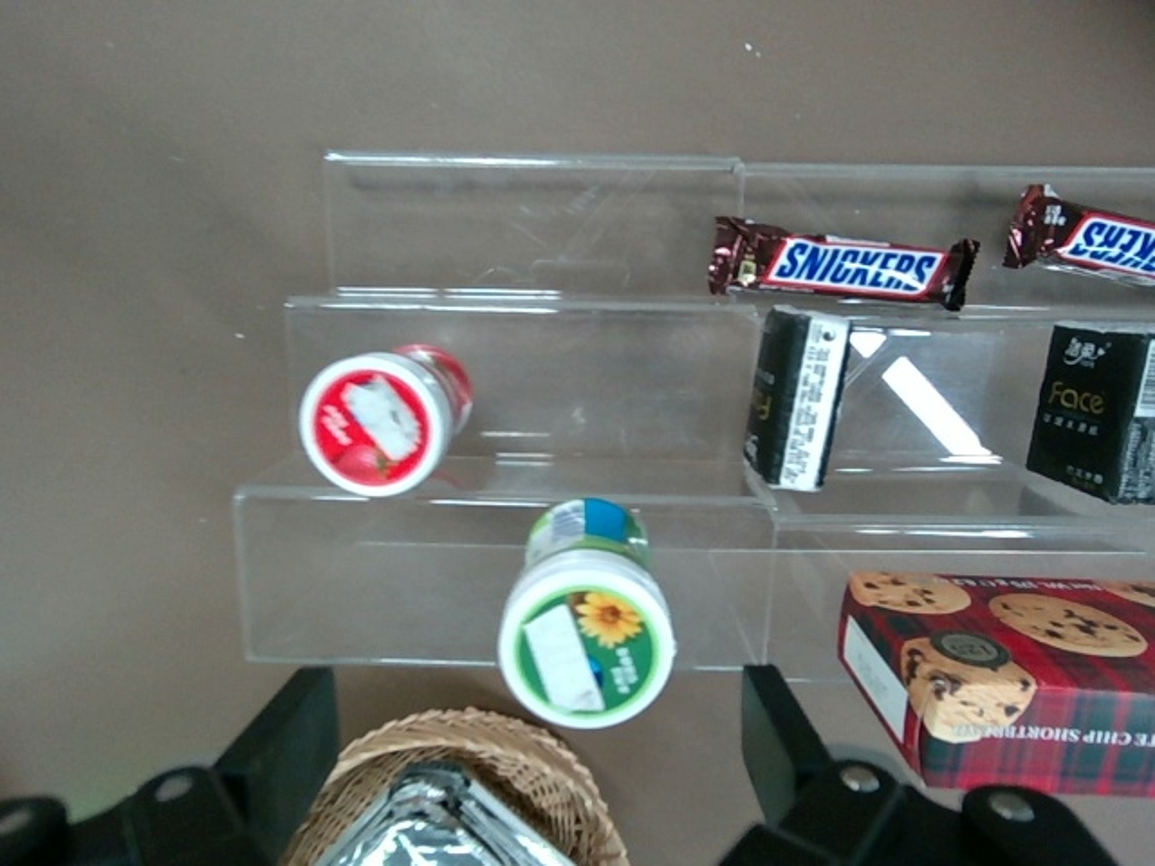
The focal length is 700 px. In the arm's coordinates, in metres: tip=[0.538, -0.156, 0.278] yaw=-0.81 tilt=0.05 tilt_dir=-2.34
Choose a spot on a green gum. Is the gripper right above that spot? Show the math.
Green gum: at (587, 635)
Where the gripper would land: (555, 569)
Offset right in the picture ≈ 0.010 m
Offset up in the picture ≈ -0.019 m
Picture right, in the arm's axes = (cos(yaw), sin(yaw)) = (cos(-0.81), sin(-0.81)) = (0.689, -0.724)
Picture up, in the arm's axes = (-sin(yaw), cos(yaw)) = (0.724, 0.689)
Move = offset right × picture right + offset up × picture up = 0.010 × (0.689, -0.724) + (-0.019) × (0.724, 0.689) = (-0.007, -0.020) m
Target = tip + move = (0.538, -0.156) + (-0.007, -0.020) = (0.531, -0.176) m
Distance to move = √((-0.007)² + (-0.020)²) = 0.021 m
Lined up (within 0.02 m)? 0.021 ≥ 0.02, so no
